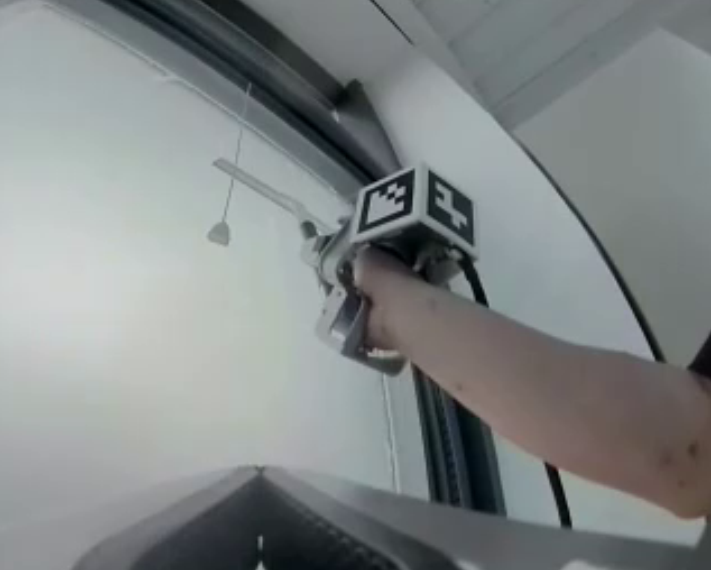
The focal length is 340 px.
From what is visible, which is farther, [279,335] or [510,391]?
[279,335]

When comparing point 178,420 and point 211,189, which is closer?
point 178,420

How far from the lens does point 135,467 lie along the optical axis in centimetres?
18.6

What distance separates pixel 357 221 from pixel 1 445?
30.8 centimetres

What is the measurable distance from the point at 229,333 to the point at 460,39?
170.4cm

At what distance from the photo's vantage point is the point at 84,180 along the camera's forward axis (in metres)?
0.26

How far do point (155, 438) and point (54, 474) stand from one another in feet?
0.26

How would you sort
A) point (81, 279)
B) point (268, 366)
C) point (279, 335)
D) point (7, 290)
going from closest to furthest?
1. point (7, 290)
2. point (81, 279)
3. point (268, 366)
4. point (279, 335)

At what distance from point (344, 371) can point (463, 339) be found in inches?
9.87

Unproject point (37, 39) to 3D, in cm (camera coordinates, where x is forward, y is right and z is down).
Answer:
(27.6, -40.0, -35.7)

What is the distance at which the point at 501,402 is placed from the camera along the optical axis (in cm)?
21.4

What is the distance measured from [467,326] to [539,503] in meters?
0.35

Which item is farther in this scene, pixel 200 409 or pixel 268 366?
pixel 268 366

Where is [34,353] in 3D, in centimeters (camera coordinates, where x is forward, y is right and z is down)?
(16.4, -21.8, 4.6)

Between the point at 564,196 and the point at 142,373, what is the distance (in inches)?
26.39

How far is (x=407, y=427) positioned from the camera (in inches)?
18.51

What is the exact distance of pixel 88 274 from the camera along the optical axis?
0.739 feet

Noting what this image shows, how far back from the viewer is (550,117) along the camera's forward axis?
0.65m

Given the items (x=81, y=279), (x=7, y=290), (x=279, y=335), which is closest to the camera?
(x=7, y=290)

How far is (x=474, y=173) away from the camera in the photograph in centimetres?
71.2

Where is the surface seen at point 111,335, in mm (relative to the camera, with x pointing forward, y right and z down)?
(219, -191, 39)

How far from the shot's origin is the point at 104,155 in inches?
11.59

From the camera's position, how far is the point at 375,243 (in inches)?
11.00
